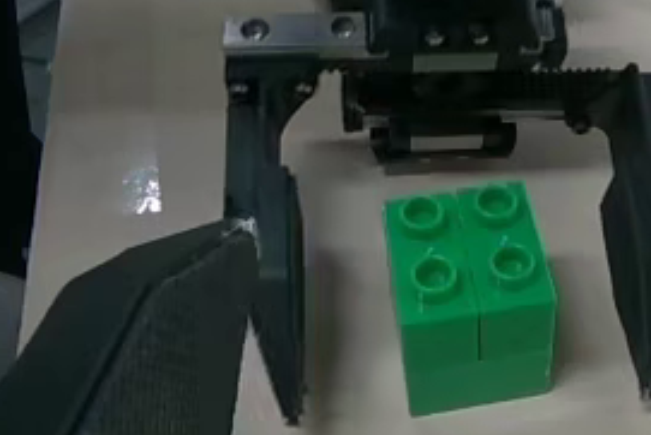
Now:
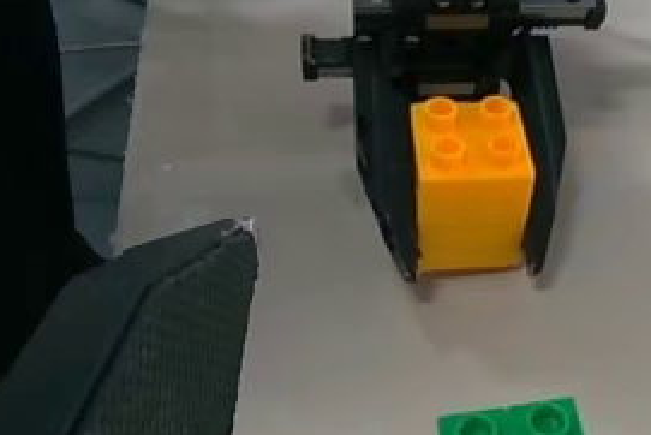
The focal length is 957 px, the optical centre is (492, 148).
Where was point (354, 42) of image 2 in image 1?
moved
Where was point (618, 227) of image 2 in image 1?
hidden
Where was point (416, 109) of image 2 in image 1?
moved
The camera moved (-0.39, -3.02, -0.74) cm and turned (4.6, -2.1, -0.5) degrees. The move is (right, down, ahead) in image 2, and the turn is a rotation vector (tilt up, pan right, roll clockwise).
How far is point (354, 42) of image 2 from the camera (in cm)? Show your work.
Match in image 1: it moved, so can't triangulate
Depth by eye ≈ 29.1 cm
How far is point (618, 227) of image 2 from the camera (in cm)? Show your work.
Match in image 1: hidden, so can't triangulate
Depth by eye ≈ 28.7 cm
